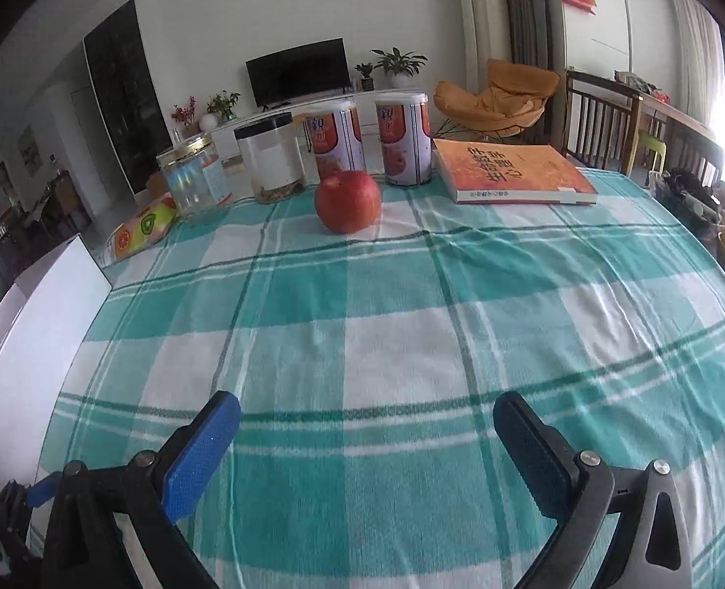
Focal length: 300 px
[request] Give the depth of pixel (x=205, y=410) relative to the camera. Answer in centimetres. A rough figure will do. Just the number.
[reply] 9
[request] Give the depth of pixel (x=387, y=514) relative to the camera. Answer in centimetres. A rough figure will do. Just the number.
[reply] 13
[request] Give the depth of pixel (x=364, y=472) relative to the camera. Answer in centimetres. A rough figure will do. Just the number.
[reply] 14
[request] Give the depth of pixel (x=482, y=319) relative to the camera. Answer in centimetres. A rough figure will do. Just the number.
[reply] 21
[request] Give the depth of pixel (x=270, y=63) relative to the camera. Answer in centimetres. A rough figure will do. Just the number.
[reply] 198
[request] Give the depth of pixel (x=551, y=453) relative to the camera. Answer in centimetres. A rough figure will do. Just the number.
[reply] 6
